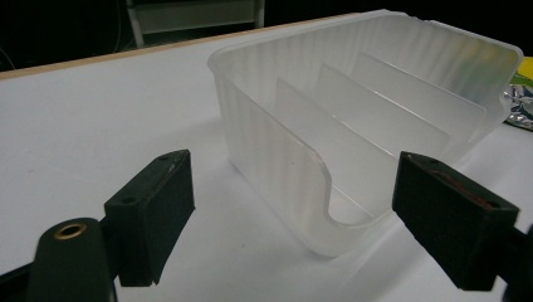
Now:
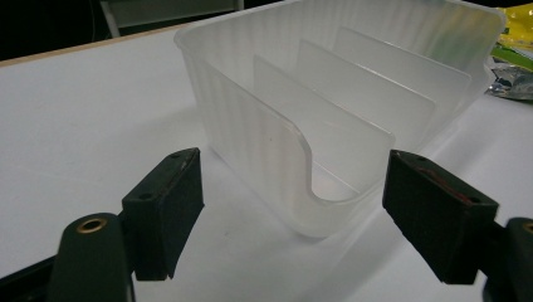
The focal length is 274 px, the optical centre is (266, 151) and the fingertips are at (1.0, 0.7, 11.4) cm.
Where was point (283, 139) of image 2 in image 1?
[304, 163]
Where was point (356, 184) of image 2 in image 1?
[371, 208]
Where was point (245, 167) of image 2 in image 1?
[264, 185]
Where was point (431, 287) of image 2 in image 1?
out of view
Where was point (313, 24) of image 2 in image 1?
[334, 49]
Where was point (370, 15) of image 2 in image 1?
[389, 43]
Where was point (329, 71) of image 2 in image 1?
[348, 96]
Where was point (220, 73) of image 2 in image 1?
[245, 95]
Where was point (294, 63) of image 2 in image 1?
[315, 87]
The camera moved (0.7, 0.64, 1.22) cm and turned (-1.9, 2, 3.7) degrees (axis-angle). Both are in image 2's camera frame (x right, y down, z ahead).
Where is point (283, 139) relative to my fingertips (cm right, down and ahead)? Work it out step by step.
In image 1: (304, 163)
Lens distortion: small
Without the rotation = (304, 163) rotated by (1.9, -2, -3.7) degrees = (295, 152)
Disparity in y = 152 - 139 = 13 px
Pixels from centre = 152 - 151 = 1 px
Depth = (focal length * move down - pixels from centre * move ahead) / disparity = (274 * 0.64 - 1 * 1.22) / 13 = (175.36 - 1.22) / 13 = 174.14 / 13 = 13.4 cm
Right of the camera = (x - centre x) * depth / focal length = (283 - 266) * 13.4 / 274 = 0.8 cm
Down from the camera = (y - centre y) * depth / focal length = (139 - 151) * 13.4 / 274 = -0.6 cm
From the fingertips = (right, down, depth) - fingertips = (0.8, -0.6, 13.4) - (1.0, 0.7, 11.4) = (-0.2, -1.3, 2.0) cm
Between the fingers? no
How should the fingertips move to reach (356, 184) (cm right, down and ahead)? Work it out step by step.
In image 1: (371, 208)
Lens distortion: small
Without the rotation = (371, 208) rotated by (1.9, -2, -3.7) degrees = (363, 191)
Disparity in x = 363 - 356 = 7 px, too small to triangulate
Depth ~ 19.9 cm
Right of the camera = (x - centre x) * depth / focal length = (356 - 266) * 19.9 / 274 = 6.5 cm
Down from the camera = (y - centre y) * depth / focal length = (184 - 151) * 19.9 / 274 = 2.4 cm
From the fingertips = (right, down, depth) - fingertips = (6.5, 2.4, 19.9) - (1.0, 0.7, 11.4) = (5.5, 1.7, 8.5) cm
Between the fingers? no
